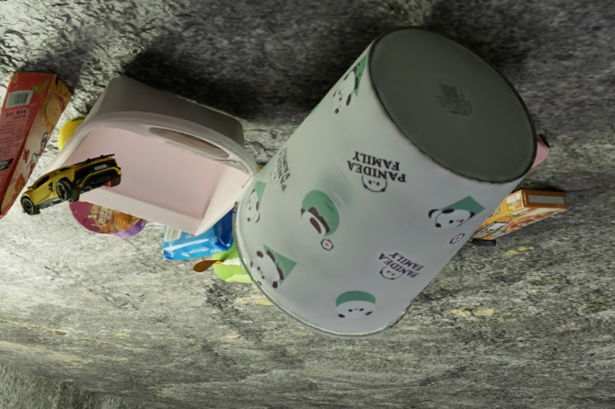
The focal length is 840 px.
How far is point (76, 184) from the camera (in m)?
0.934
